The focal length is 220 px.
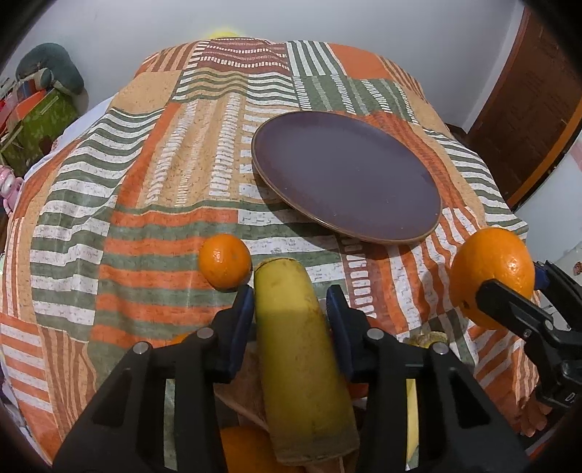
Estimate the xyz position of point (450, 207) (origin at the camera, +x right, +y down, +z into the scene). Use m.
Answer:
(0.183, -0.031, 0.210)

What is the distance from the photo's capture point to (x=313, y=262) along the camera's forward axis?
159mm

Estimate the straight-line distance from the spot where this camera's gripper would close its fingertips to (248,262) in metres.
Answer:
0.033

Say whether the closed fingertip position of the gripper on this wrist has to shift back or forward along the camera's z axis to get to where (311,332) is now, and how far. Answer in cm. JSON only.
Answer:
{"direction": "back", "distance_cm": 3.7}

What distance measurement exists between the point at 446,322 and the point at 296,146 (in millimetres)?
213

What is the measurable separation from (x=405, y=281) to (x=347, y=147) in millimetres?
152

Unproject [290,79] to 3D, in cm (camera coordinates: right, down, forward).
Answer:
(-0.2, -27.0, 32.3)

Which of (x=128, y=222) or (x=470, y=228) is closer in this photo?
(x=128, y=222)

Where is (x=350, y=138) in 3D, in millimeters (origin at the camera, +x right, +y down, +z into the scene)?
(67, -111, 237)

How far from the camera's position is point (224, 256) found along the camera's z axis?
0.128 meters

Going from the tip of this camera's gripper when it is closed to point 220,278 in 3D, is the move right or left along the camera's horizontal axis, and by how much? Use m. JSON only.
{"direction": "left", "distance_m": 0.043}

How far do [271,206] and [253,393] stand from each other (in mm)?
135

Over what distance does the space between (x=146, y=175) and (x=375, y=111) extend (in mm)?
320

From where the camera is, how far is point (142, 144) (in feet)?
0.621

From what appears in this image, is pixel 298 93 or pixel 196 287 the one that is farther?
pixel 298 93

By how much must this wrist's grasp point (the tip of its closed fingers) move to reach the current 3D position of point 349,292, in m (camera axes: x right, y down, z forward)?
(0.040, 0.006, 0.019)

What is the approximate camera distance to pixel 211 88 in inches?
10.49

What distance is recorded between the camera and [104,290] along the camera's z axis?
116 millimetres

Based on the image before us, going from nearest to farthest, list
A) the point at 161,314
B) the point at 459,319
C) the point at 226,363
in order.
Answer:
the point at 226,363 < the point at 161,314 < the point at 459,319

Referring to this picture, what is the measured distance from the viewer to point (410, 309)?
0.146m

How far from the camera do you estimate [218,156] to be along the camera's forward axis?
18.6cm

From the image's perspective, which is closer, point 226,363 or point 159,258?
point 226,363

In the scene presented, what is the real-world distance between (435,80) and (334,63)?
1.479 meters

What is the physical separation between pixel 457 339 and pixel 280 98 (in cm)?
35.7

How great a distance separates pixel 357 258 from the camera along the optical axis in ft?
0.539

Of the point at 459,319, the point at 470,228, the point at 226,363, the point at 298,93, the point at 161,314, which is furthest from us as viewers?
the point at 298,93

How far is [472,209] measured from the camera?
21.2cm
